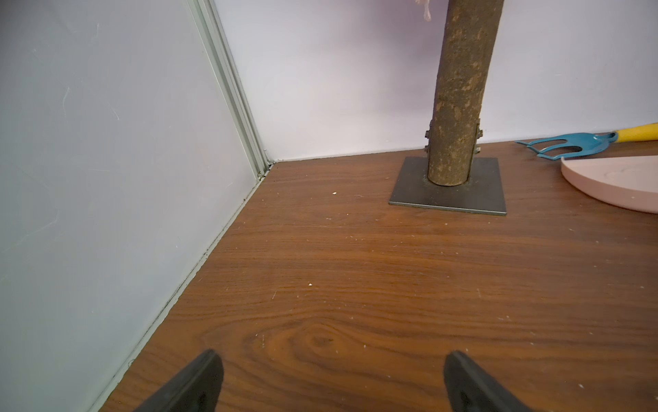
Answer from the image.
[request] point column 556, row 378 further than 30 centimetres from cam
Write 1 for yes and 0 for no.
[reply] 0
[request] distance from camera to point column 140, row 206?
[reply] 30.1 centimetres
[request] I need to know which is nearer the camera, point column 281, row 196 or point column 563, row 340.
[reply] point column 563, row 340
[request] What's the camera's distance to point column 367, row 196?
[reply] 36.6 centimetres
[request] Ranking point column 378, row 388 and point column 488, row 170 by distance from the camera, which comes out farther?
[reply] point column 488, row 170
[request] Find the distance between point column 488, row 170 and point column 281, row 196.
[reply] 34.0 centimetres
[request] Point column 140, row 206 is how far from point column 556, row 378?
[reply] 44.9 centimetres
